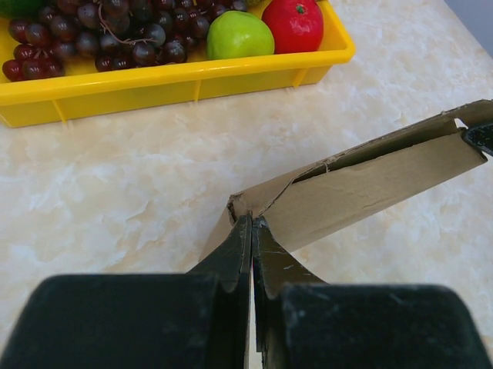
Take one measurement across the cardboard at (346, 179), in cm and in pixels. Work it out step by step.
True size ≈ 3.9 cm
Edge pixels: (337, 154), (362, 218)
Size in the image = √((362 − 337)² + (218 − 154)²) = 69 px
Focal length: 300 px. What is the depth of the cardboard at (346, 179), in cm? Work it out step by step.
Depth = focal length × true size / size in the image = 300 × 3.9 / 69 = 17.0 cm
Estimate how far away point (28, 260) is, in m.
0.23
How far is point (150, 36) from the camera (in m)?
0.27
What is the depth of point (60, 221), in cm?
24.8
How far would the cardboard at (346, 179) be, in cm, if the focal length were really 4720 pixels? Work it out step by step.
Depth = focal length × true size / size in the image = 4720 × 3.9 / 69 = 266.8 cm
